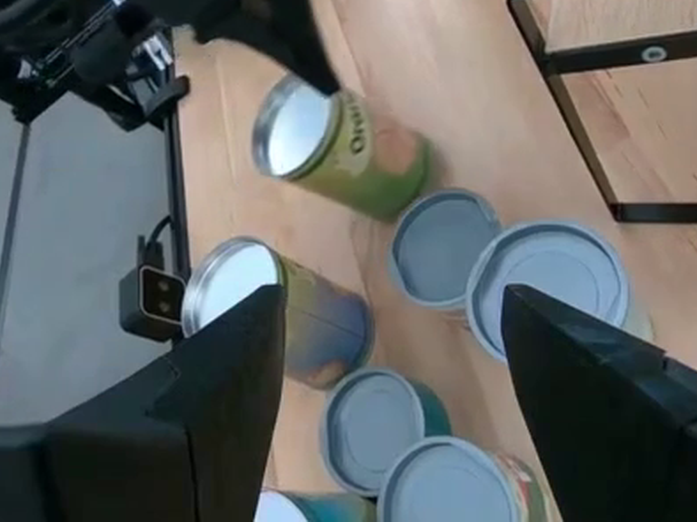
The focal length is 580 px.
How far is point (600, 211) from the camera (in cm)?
31.6
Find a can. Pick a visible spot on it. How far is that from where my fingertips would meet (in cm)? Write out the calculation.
Where the fingertips would meet: at (404, 306), depth ≈ 10.9 cm
Can: at (338, 149), depth ≈ 31.7 cm
Ahead = object depth - fingertip depth = 31.7 - 10.9 = 20.8 cm
Right of the fingertips ≈ -1.6 cm
Down from the fingertips ≈ -5.1 cm
Total distance = sqrt(ahead^2 + right^2 + down^2) = sqrt(20.8^2 + (-1.6)^2 + (-5.1)^2) = 21.5 cm
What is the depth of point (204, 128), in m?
0.56
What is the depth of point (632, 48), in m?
0.18
